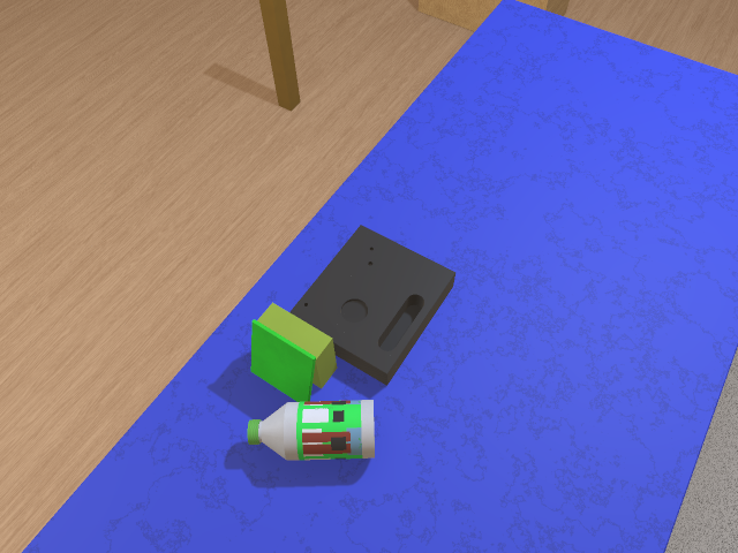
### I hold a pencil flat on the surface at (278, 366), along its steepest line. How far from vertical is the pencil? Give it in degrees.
17

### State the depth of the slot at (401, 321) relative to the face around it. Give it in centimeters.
3.0

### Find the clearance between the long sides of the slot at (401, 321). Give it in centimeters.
2.5

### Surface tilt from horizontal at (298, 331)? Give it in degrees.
0

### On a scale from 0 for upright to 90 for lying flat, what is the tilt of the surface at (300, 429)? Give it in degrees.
74

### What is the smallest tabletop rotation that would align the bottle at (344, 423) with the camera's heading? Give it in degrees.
90

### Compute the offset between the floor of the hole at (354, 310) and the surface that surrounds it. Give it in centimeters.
0.5

